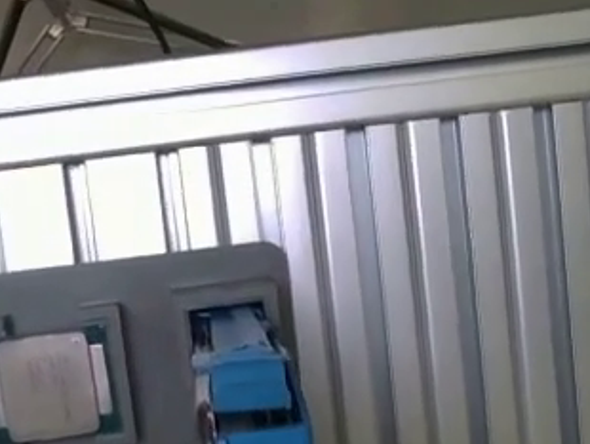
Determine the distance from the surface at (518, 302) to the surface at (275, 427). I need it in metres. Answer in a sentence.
It's about 0.198 m.
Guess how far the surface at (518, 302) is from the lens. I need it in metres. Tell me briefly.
About 0.334 m.
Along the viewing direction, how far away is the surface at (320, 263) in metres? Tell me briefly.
Approximately 0.322 m.
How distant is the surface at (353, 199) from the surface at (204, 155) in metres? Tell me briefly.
Straight line: 0.065 m.
